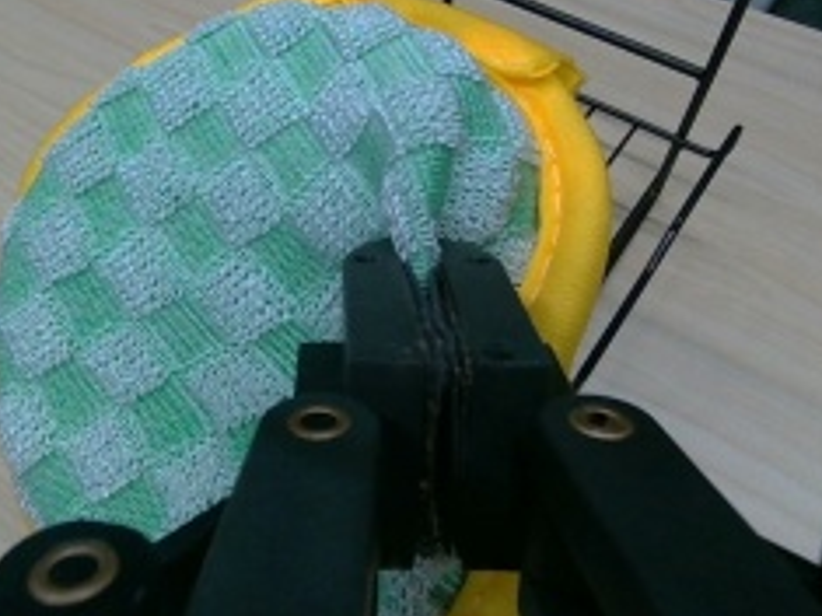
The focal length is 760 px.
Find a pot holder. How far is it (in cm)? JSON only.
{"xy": [348, 120], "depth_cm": 12.3}
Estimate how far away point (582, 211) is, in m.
0.130
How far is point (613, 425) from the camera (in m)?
0.072
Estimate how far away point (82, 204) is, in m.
0.144
